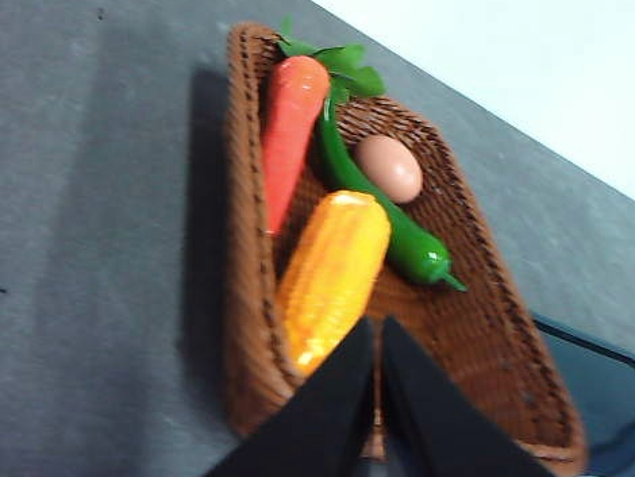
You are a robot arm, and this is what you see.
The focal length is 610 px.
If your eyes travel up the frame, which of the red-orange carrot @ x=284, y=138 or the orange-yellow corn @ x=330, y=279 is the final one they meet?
The red-orange carrot.
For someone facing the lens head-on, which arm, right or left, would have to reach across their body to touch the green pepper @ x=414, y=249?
Right.
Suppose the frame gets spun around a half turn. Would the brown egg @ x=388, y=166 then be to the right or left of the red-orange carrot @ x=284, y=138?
Left.
